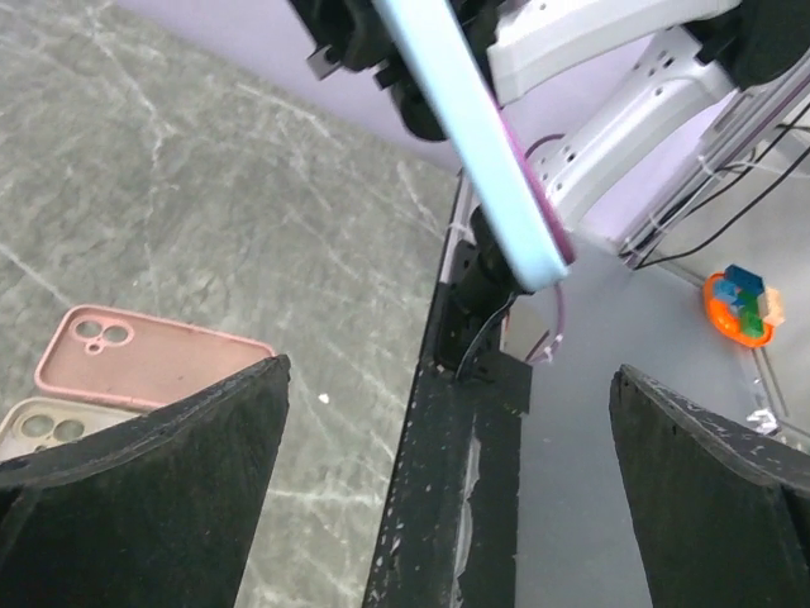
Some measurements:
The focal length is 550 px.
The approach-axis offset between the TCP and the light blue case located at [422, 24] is 4 cm.
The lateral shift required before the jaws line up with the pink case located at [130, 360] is 25 cm left.
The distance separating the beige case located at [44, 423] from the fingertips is 34 cm.
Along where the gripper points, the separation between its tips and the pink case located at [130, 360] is 14 cm.
